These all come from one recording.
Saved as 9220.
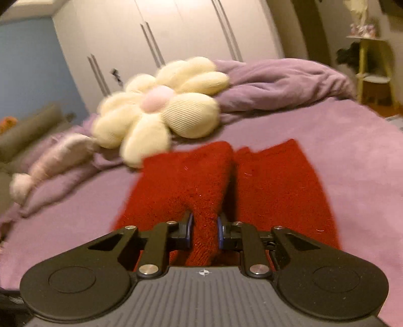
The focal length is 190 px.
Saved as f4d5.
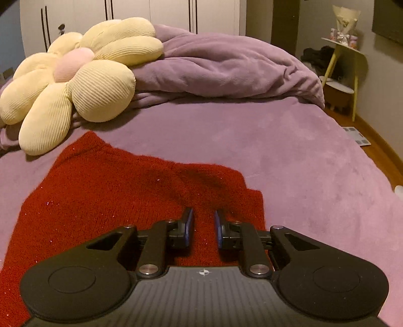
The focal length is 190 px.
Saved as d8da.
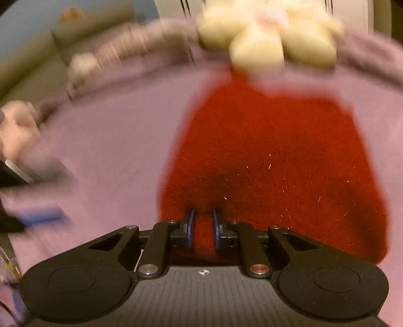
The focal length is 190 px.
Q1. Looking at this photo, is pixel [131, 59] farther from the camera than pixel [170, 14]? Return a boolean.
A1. False

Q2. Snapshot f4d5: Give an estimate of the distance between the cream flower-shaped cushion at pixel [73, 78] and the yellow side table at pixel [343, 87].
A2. 201.3 centimetres

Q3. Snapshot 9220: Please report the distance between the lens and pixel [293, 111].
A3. 48.7 centimetres

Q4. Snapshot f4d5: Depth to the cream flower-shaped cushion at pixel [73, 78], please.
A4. 33.4 centimetres

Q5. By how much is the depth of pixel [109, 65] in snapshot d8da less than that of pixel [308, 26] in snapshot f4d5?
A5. 99.9 centimetres

